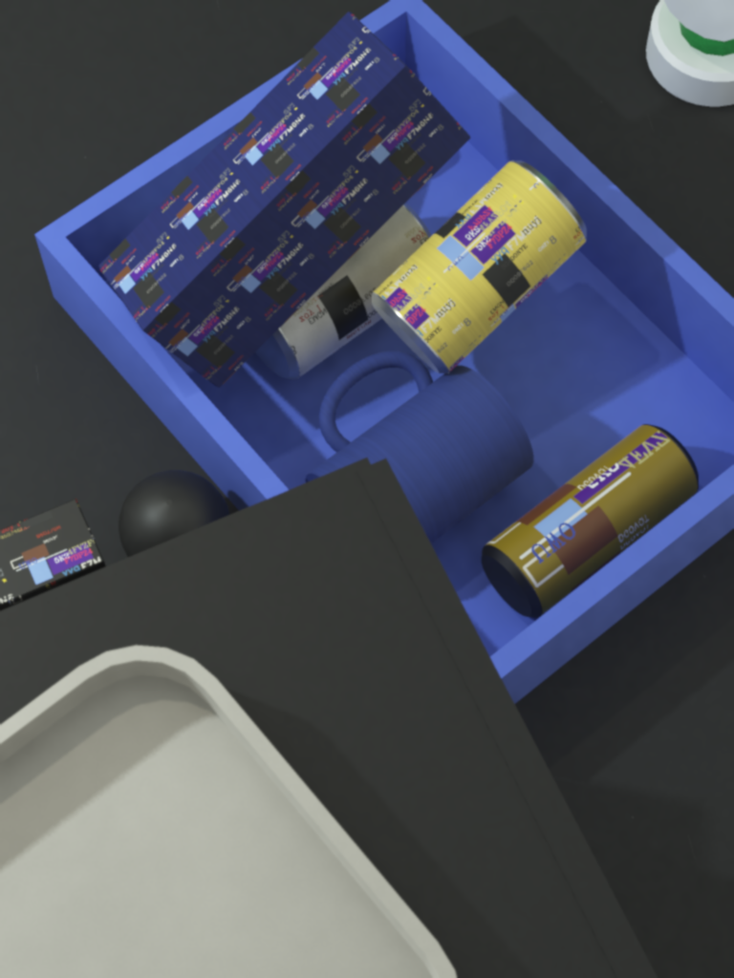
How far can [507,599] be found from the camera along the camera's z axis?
1.123m

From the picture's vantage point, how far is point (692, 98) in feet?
4.210

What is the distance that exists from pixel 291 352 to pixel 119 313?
0.348 feet

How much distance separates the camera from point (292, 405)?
1192mm

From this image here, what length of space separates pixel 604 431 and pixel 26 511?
36.3 centimetres

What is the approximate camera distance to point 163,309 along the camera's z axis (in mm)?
1067

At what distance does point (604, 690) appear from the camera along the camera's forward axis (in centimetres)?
111.4

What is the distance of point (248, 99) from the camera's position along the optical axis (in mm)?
1204

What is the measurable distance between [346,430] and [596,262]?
20.2 cm

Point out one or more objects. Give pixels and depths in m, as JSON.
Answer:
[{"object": "box", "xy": [283, 201], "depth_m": 1.059}]

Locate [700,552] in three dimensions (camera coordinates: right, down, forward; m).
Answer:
(0.202, 0.039, 1.144)

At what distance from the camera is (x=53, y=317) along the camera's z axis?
48.16 inches

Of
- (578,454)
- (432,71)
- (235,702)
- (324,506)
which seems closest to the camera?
(235,702)

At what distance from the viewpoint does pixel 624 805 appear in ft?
3.558

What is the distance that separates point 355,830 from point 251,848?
35 mm

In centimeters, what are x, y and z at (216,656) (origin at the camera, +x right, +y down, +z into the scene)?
(-5.2, 5.8, 65.5)

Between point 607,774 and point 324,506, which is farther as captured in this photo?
point 607,774

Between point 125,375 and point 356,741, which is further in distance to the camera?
point 125,375
